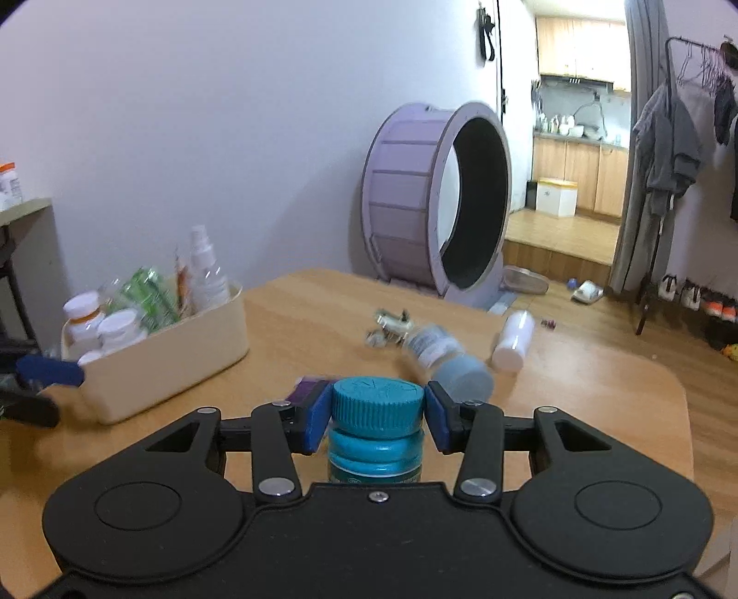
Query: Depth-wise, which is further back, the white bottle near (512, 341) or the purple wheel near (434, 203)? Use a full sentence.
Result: For the white bottle near (512, 341) versus the purple wheel near (434, 203), the deeper object is the purple wheel.
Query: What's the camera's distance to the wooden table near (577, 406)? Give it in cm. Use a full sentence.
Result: The camera is separated from the wooden table near (577, 406) by 25.9 centimeters.
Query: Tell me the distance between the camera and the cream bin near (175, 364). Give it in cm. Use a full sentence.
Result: Measured from the camera, the cream bin near (175, 364) is 26.5 centimeters away.
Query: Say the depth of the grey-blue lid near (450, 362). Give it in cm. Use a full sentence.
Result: The photo places the grey-blue lid near (450, 362) at a depth of 25.3 centimeters.
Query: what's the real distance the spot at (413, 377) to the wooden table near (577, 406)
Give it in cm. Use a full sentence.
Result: The wooden table near (577, 406) lies at a distance from the spot at (413, 377) of about 15.5 centimeters.
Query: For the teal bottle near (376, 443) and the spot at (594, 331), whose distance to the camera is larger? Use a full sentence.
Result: Of the teal bottle near (376, 443) and the spot at (594, 331), the camera is farther from the spot at (594, 331).
